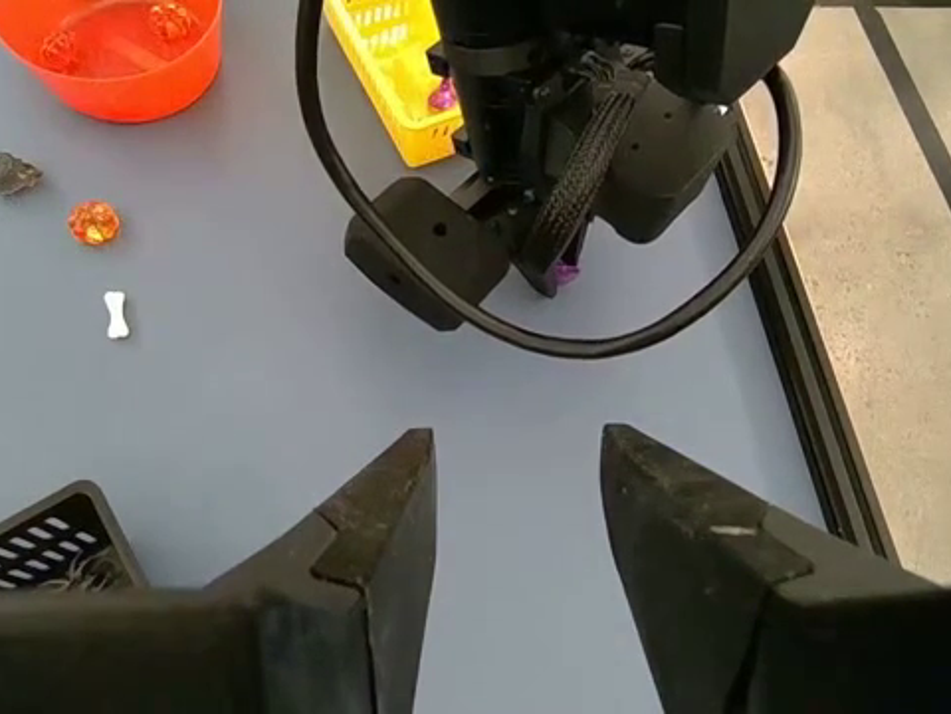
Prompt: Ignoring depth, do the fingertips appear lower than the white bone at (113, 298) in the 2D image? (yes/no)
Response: Yes

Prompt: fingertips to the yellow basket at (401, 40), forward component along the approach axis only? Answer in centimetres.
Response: About 35.1 centimetres

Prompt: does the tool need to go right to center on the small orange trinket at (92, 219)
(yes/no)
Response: No

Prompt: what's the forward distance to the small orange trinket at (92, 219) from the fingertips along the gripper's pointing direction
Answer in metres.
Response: About 0.243 metres

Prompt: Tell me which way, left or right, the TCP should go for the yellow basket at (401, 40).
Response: Left

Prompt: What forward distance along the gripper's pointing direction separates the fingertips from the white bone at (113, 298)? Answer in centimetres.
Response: About 22.1 centimetres

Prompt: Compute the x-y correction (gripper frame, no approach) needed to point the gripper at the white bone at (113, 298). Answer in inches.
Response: 7.2 inches left, 1.3 inches down

